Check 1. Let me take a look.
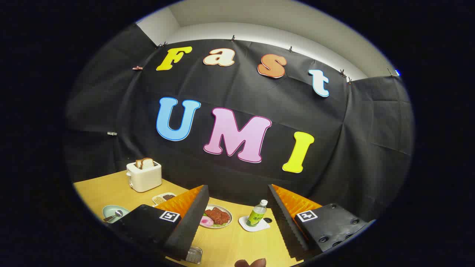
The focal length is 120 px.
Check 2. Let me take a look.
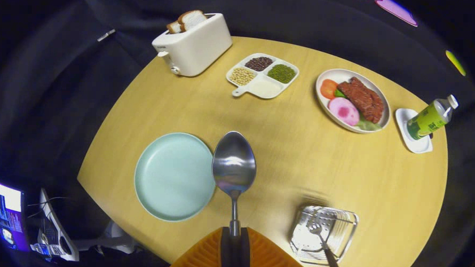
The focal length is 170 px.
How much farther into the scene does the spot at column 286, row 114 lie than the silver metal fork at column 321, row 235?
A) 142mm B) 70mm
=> A
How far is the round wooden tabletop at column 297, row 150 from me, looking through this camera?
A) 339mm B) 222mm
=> A
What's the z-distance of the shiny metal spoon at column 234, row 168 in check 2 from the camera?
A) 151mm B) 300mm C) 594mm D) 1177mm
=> A
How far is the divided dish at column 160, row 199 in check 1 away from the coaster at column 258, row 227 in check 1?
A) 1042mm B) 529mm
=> B
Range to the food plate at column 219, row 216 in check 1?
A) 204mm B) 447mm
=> B
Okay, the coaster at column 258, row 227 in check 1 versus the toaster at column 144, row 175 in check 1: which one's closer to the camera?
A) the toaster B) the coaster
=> B
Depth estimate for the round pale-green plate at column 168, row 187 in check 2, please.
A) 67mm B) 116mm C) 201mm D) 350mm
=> D
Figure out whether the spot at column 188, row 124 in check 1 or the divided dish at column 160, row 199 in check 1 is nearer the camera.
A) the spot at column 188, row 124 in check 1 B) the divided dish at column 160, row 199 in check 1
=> B
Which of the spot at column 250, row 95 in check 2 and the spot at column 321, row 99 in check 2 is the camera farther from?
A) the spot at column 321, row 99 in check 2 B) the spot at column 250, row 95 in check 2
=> B
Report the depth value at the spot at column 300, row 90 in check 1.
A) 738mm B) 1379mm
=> A
